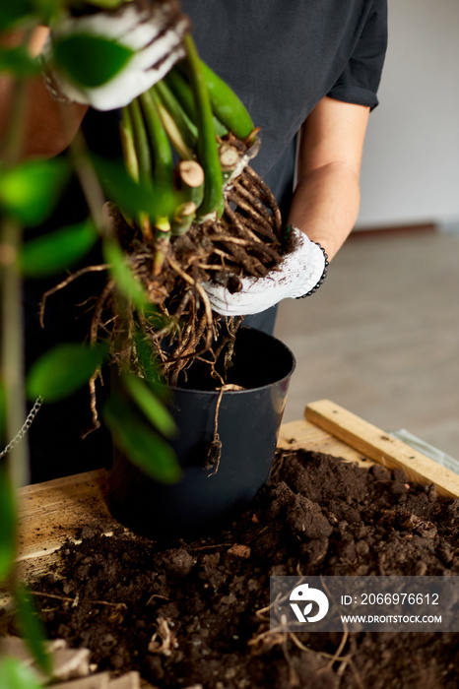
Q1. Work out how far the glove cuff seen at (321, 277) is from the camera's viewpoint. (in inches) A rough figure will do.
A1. approximately 53 in

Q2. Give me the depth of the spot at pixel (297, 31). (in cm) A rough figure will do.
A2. approximately 132 cm

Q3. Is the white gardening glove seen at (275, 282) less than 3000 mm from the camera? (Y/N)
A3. Y

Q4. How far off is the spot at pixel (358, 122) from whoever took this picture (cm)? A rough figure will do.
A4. approximately 154 cm

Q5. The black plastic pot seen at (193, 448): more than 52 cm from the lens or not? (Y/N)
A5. Y

